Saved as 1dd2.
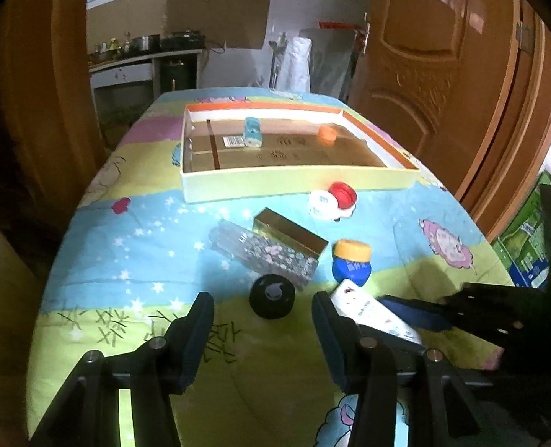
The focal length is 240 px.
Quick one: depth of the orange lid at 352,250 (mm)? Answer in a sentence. The distance from the camera to the orange lid at 352,250 is 169 mm.
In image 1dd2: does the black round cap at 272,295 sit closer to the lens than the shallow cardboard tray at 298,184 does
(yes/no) Yes.
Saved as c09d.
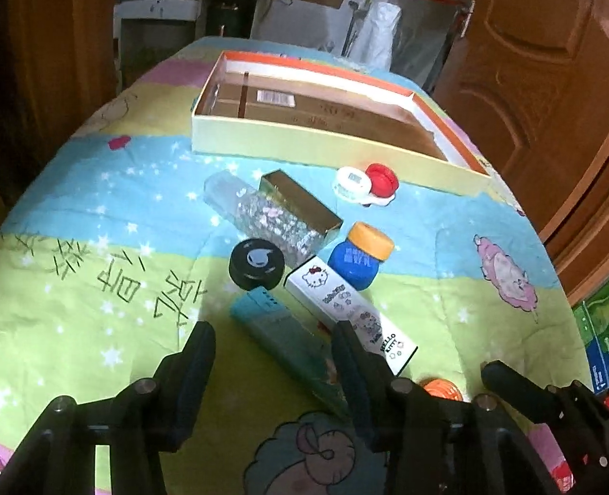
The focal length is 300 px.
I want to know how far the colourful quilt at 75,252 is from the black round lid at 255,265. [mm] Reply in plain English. Straight-line distance, the colourful quilt at 75,252 to the black round lid at 255,265: 108 mm.
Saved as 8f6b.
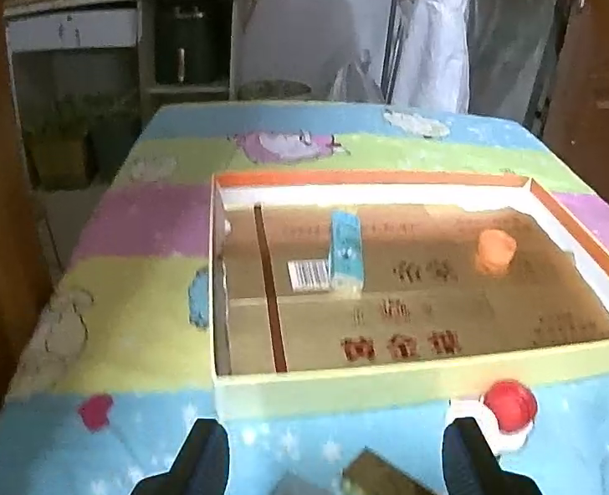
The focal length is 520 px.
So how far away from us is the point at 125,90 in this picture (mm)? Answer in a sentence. By my estimate, the point at 125,90 is 1812 mm from the camera.
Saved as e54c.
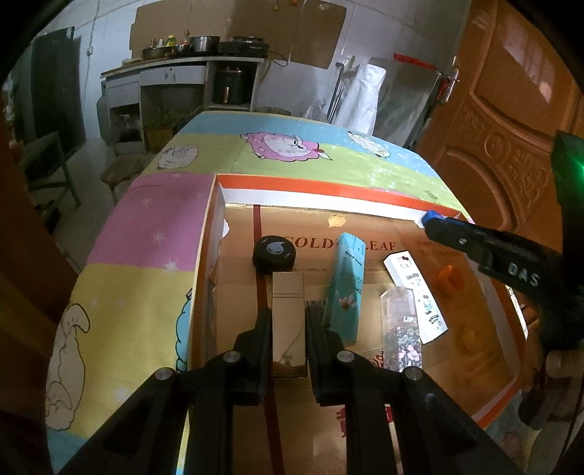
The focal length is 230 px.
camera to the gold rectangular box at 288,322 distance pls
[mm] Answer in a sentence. The camera is separated from the gold rectangular box at 288,322 by 114 mm.
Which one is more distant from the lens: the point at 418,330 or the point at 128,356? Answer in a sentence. Comparing how far the point at 418,330 and the point at 128,356 are from the camera, the farther is the point at 418,330.
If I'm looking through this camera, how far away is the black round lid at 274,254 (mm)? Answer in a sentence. The camera's distance to the black round lid at 274,254 comes out to 148 mm.
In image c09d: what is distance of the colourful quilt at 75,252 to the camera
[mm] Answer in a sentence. The z-distance from the camera to the colourful quilt at 75,252 is 134 mm.
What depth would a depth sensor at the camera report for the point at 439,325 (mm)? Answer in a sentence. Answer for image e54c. The camera's distance to the point at 439,325 comes out to 138 mm.
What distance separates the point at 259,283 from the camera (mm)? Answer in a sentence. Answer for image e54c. From the lens, the point at 259,283 is about 144 mm away.
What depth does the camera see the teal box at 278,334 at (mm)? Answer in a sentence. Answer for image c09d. The teal box at 278,334 lies at roughly 132 mm from the camera.
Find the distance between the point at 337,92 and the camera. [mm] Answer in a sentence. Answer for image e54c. Relative to the camera, the point at 337,92 sits at a depth of 1408 mm.
